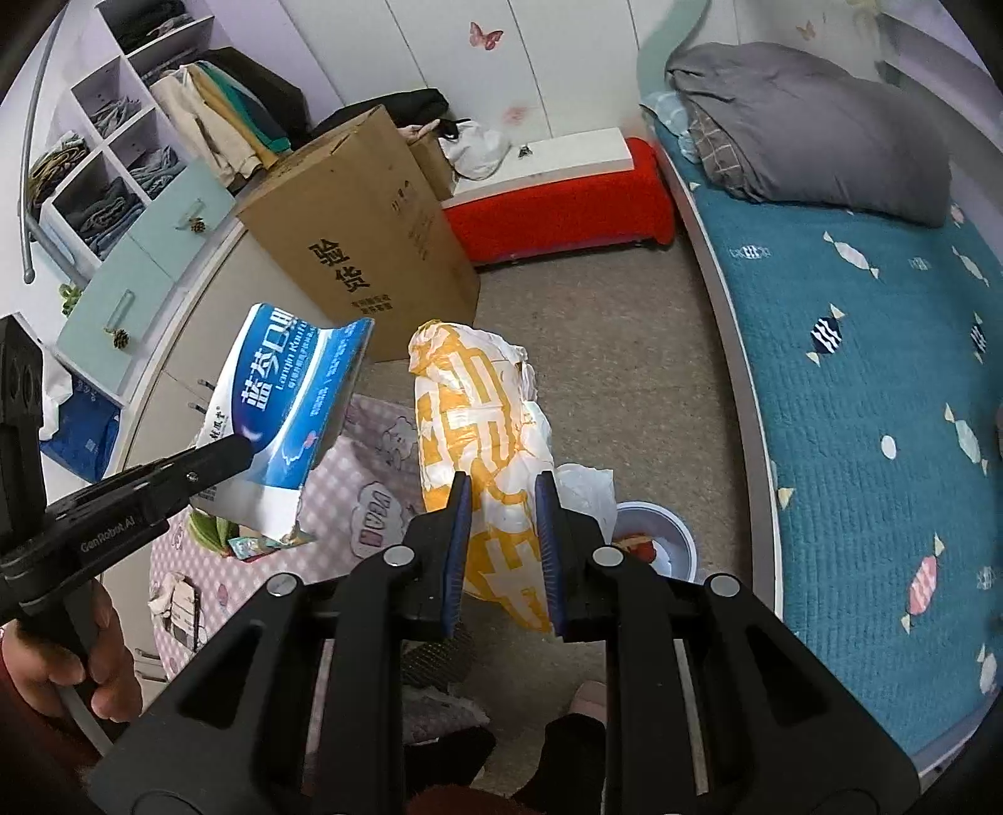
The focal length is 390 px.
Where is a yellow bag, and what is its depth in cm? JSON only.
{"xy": [482, 425], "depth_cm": 13.1}
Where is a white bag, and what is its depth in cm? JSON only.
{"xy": [478, 151], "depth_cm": 118.3}
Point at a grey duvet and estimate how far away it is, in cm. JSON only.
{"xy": [785, 136], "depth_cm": 57.1}
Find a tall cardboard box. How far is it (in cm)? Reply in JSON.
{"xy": [350, 216], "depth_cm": 89.4}
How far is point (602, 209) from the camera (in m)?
1.189
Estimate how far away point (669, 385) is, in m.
1.057
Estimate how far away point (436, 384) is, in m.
0.139
